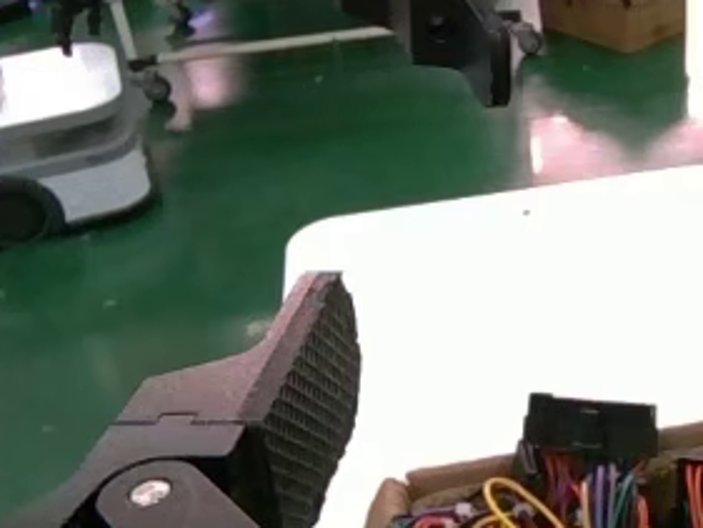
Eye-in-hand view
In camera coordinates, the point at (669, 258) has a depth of 0.90 metres.
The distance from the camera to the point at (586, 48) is 2.73 metres.
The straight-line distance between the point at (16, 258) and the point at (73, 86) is 0.35 metres.
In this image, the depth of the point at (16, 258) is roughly 2.32 metres.
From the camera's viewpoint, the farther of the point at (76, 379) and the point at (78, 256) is the point at (78, 256).
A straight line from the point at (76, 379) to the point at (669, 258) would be 1.29 metres long.
